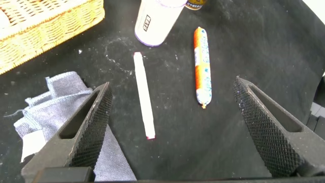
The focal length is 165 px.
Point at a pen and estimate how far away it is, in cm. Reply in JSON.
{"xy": [143, 94], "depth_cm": 27.9}
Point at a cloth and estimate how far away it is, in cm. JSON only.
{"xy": [56, 101], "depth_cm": 20.9}
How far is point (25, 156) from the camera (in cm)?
18.8
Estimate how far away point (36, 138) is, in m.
0.201
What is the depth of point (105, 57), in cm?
28.6
